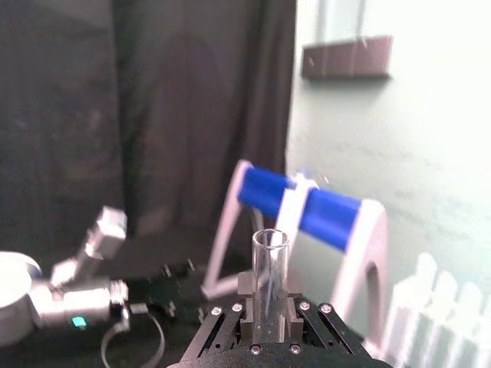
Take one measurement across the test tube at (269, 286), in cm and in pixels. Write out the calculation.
Actual size ~ 1.5 cm
Edges: (252, 286), (286, 286)
Apparent size = 286 - 252 = 34 px
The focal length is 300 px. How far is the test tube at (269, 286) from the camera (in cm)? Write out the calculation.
Depth = focal length * actual size / apparent size = 300 * 1.5 / 34 = 13.2 cm
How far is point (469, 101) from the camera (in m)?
0.602
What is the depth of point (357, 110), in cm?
79.0
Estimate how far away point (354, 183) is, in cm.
82.6
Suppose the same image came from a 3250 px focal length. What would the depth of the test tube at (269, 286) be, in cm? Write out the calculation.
Depth = focal length * actual size / apparent size = 3250 * 1.5 / 34 = 143.4 cm
